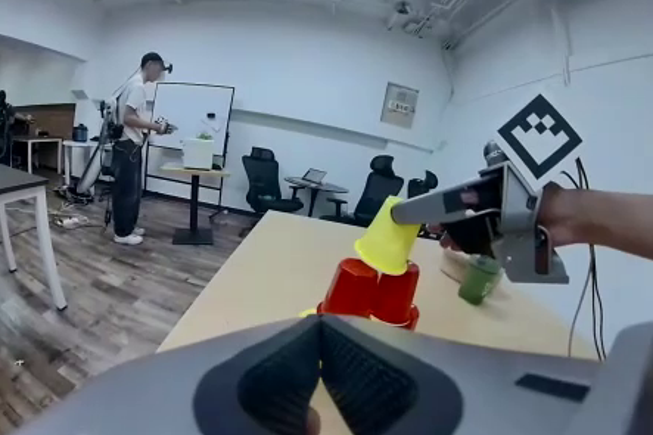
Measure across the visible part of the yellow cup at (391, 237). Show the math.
True span ≈ 5.4 cm
Opposite edges: (372, 224), (411, 251)
Apparent span = √((411 − 372)² + (251 − 224)²) = 47 px
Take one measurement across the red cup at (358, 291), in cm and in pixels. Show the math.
True span ≈ 5.0 cm
Opposite edges: (332, 283), (373, 297)
Apparent span = √((373 − 332)² + (297 − 283)²) = 43 px
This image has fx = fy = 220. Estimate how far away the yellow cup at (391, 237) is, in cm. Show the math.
Depth = focal length × true span / apparent span = 220 × 5.4 / 47 = 25.3 cm
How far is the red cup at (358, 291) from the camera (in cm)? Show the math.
Depth = focal length × true span / apparent span = 220 × 5.0 / 43 = 25.6 cm
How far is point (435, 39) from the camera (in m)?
2.481
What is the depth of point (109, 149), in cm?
260.8
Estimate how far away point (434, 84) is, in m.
2.642
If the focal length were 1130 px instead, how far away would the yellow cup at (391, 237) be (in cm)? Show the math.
Depth = focal length × true span / apparent span = 1130 × 5.4 / 47 = 129.8 cm
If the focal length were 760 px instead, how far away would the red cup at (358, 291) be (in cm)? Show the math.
Depth = focal length × true span / apparent span = 760 × 5.0 / 43 = 88.4 cm
